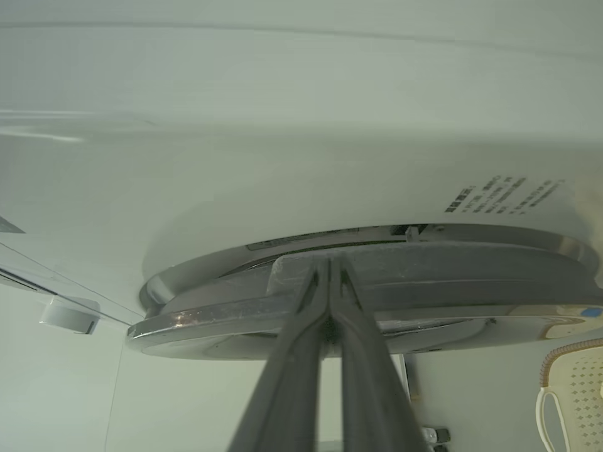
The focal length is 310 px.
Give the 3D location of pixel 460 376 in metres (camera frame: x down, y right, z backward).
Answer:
(0.453, 0.477, -0.892)

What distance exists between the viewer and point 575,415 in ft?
1.406

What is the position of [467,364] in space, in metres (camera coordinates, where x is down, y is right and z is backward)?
(0.405, 0.483, -0.865)

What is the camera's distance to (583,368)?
16.79 inches

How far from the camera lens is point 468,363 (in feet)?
2.820

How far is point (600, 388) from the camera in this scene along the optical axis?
40.9 cm

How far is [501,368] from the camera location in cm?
71.8

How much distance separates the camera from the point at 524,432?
62.2 centimetres

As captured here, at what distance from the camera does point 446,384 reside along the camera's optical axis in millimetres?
965

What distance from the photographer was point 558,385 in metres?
0.439

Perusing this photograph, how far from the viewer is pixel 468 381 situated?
85.1 centimetres
